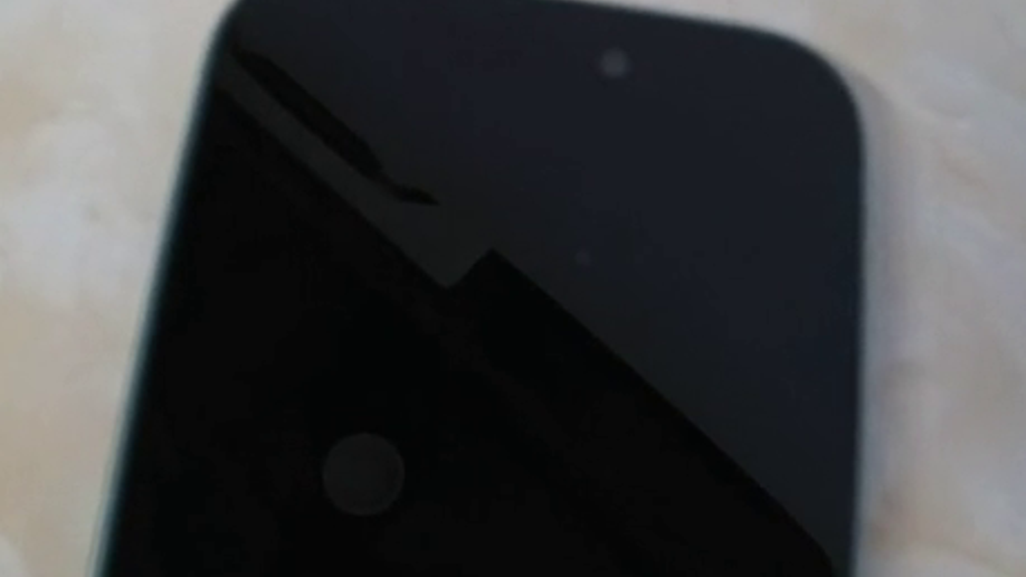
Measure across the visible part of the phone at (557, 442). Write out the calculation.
True size ≈ 6.8 cm
Edges: (130, 416), (855, 461)
Apparent size = √((855 - 130)² + (461 - 416)²) = 726 px
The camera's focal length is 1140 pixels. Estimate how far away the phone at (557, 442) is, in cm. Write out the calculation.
Distance = focal length × true size / apparent size = 1140 × 6.8 / 726 = 10.7 cm
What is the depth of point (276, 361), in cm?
10.5
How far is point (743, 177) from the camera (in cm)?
11.2
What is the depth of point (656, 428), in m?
0.104
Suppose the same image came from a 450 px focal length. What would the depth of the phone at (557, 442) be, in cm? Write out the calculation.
Distance = focal length × true size / apparent size = 450 × 6.8 / 726 = 4.2 cm
